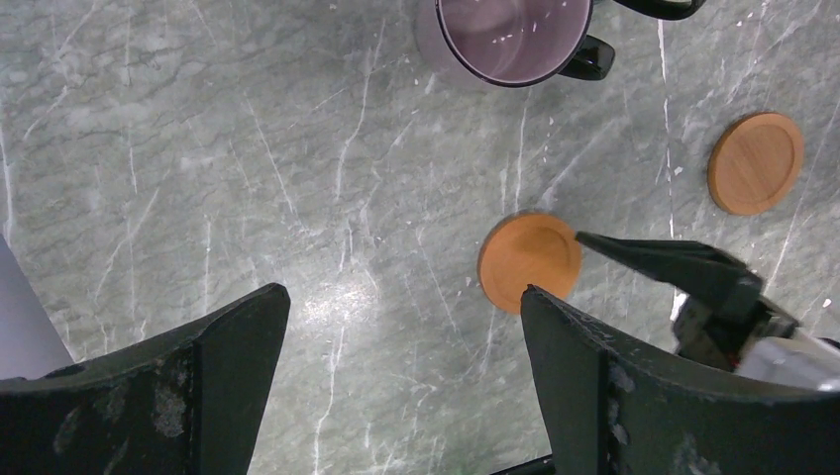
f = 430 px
Distance from the end of the fingers to the brown coaster at 760,148, please. Report lengths in m. 0.386
How long is a straight line from the fingertips to the mauve mug at 502,44, in m? 0.239
